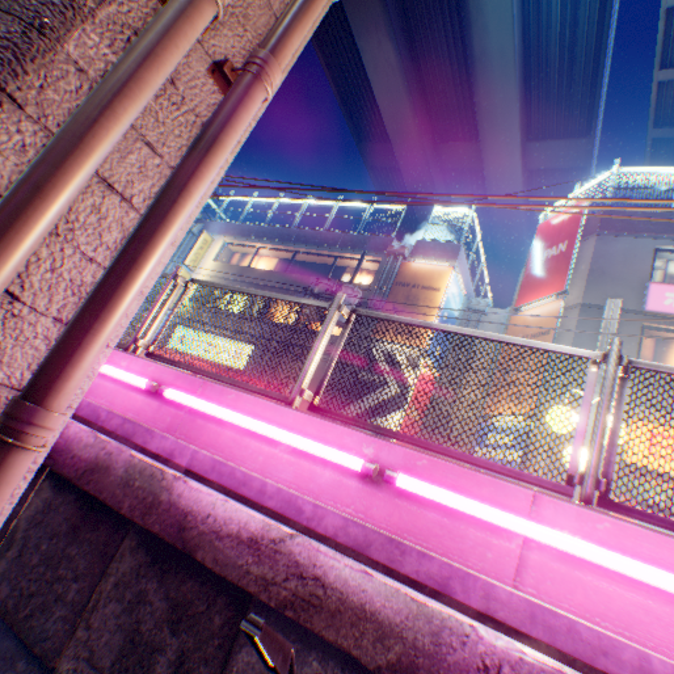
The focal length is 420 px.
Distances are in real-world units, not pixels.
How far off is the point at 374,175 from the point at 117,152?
38.1 m

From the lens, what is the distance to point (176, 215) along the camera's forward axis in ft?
8.26

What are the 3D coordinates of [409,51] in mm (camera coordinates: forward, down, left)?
(25810, -17731, -4635)

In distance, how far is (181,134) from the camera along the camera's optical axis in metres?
2.85

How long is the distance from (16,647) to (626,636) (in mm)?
4034

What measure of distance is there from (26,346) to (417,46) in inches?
1182

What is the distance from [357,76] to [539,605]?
33828 millimetres

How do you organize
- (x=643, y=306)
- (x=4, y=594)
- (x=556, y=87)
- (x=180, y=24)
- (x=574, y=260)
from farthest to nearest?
(x=556, y=87)
(x=574, y=260)
(x=643, y=306)
(x=4, y=594)
(x=180, y=24)

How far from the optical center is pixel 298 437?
320 cm

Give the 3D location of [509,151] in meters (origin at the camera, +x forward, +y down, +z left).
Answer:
(27.48, -12.52, -11.74)

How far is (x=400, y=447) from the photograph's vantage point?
3.05 m

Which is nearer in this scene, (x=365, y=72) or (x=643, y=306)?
(x=643, y=306)

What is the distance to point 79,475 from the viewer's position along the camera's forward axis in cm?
348

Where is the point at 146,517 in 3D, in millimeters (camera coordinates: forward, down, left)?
(3033, 1255, 1310)

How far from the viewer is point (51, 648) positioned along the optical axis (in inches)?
120

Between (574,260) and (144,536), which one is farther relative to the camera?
(574,260)

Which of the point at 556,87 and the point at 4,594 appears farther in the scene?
the point at 556,87

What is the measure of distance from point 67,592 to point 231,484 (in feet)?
5.00

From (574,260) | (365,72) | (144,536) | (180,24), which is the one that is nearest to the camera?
(180,24)

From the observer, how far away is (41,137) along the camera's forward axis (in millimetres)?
2232

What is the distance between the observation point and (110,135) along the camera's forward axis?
214 cm

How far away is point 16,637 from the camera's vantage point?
10.7 feet

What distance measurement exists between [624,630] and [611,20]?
2874 cm
